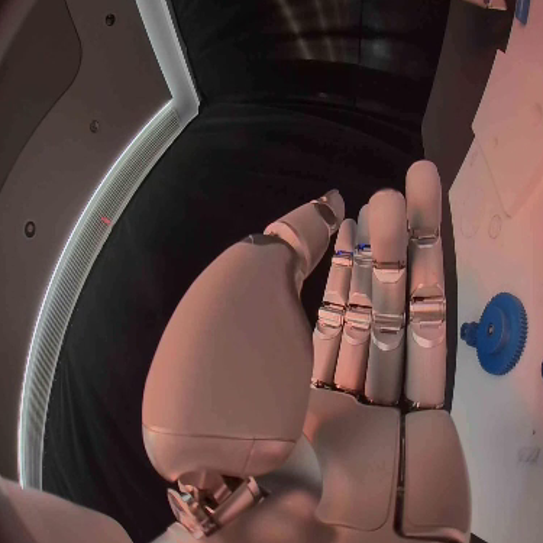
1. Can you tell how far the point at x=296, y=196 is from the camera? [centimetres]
approx. 75.0 centimeters
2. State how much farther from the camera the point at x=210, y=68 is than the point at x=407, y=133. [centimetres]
approx. 30.2 centimeters
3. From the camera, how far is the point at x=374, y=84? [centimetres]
approx. 73.7 centimeters
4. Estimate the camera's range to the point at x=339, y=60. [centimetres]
approx. 72.2 centimeters
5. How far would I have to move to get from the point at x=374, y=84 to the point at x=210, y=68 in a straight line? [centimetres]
approx. 105.3 centimeters
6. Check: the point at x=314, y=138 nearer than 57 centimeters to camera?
no
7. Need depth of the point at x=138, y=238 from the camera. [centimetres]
approx. 89.8 centimeters
